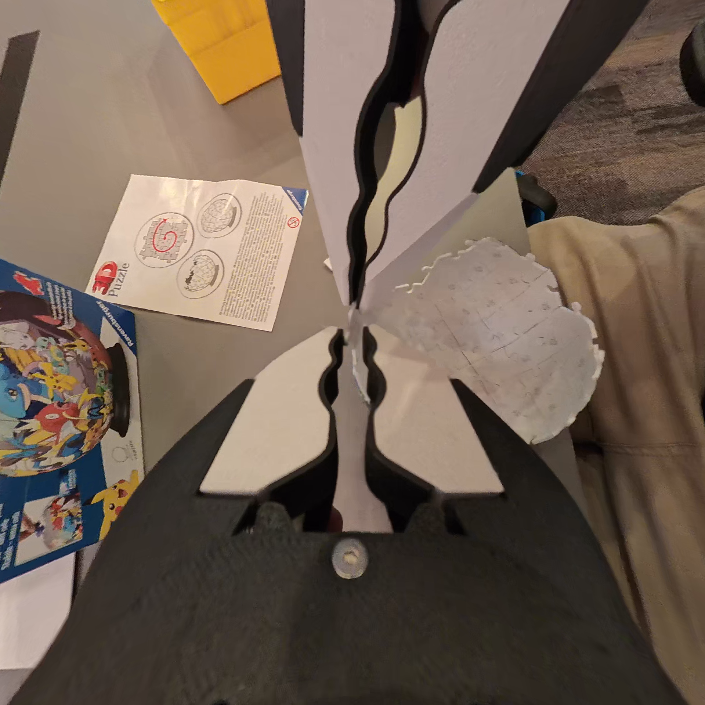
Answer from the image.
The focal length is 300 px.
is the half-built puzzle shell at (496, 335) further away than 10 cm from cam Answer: Yes.
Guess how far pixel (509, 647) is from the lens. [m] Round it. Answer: 0.04 m.
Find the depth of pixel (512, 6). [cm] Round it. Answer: 6 cm.
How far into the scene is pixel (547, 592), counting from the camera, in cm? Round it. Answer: 5 cm.
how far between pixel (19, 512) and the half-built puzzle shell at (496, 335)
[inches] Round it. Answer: 12 in.
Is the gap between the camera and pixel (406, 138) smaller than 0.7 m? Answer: Yes.
